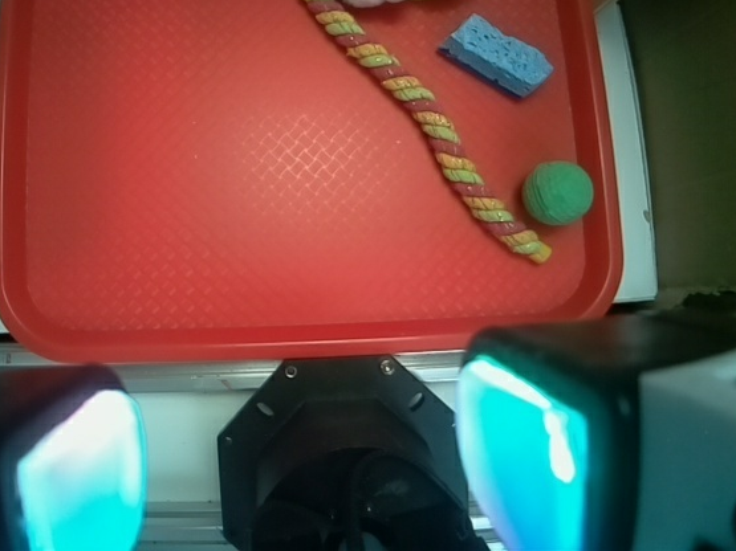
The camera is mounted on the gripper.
Prompt: which direction does the green ball seen at 557,194 need to be dragged to reach the red tray seen at 169,180, right or left?
Response: left

Prompt: To reach the red tray seen at 169,180, which way would the blue sponge seen at 496,53 need to slide across the image, right or left?
Response: left

Prompt: Measured from the red tray seen at 169,180, is the blue sponge seen at 496,53 up or down in the camera frame?
Response: up

Prompt: Answer up or down. In the frame, which way is the blue sponge seen at 496,53 from the green ball seen at 557,194?
Response: up

